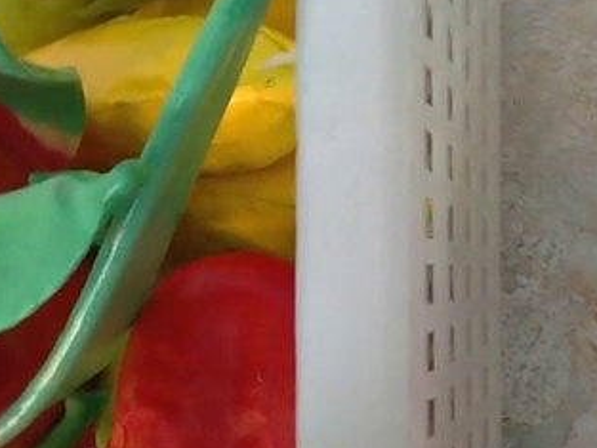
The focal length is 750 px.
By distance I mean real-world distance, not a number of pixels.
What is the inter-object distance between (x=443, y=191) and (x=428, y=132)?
13mm

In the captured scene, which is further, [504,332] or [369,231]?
[504,332]

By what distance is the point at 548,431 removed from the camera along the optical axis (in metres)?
0.17

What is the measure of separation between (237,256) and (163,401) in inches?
1.07

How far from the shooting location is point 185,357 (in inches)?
4.60

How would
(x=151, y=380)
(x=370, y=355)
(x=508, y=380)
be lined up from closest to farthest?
(x=370, y=355) → (x=151, y=380) → (x=508, y=380)

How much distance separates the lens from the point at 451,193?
4.04 inches

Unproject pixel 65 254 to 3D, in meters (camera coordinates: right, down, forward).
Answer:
(-0.027, 0.004, 0.088)

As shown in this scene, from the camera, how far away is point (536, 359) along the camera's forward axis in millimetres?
169

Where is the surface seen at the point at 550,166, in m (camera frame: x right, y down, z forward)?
(0.059, -0.013, 0.170)

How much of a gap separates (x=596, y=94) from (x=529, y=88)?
17 mm

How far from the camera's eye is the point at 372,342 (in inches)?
2.92

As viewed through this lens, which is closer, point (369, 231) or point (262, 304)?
point (369, 231)

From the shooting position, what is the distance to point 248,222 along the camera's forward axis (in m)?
0.14

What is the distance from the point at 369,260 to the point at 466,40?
0.199ft

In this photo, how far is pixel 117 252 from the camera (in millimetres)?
94

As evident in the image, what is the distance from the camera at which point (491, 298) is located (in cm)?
15.0

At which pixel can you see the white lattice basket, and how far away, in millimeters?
(357, 182), 75 millimeters
